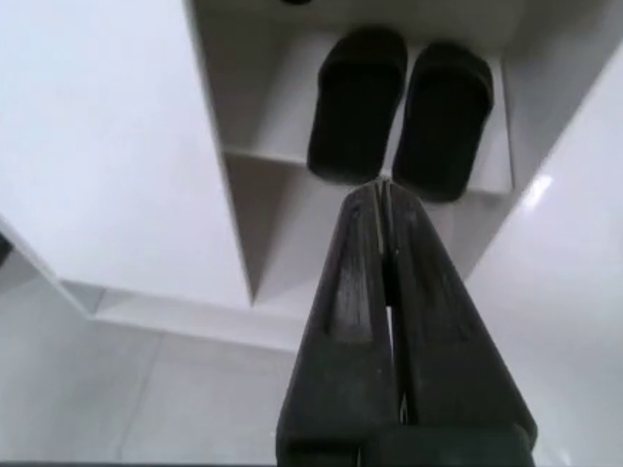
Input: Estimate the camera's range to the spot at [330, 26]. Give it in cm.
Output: 55.7 centimetres.
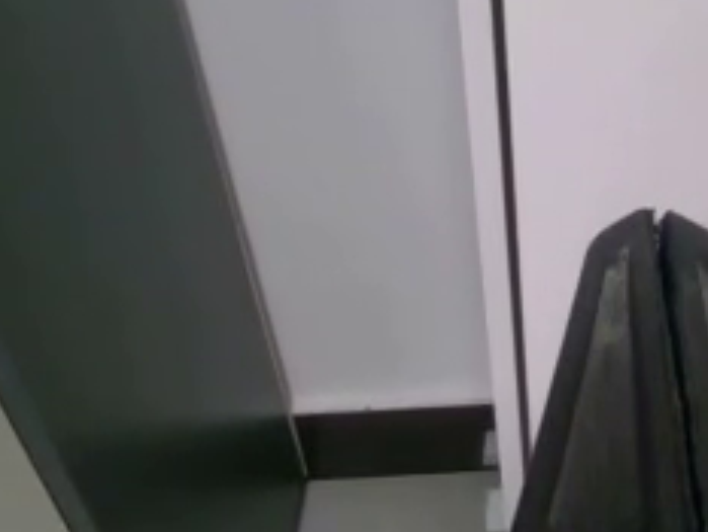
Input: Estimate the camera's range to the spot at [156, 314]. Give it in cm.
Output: 51.3 centimetres.
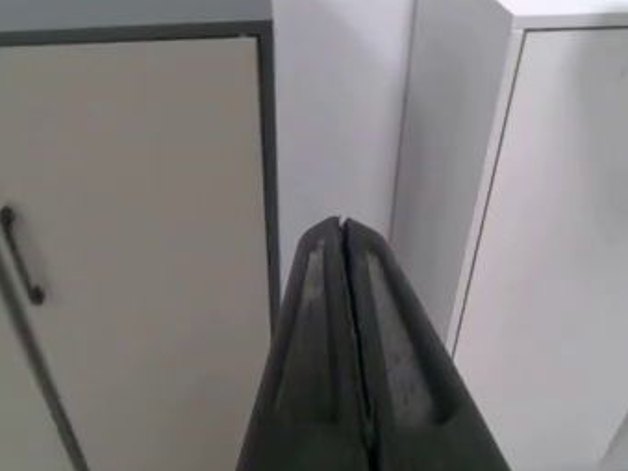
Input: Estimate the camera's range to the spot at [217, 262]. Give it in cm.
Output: 53.7 centimetres.
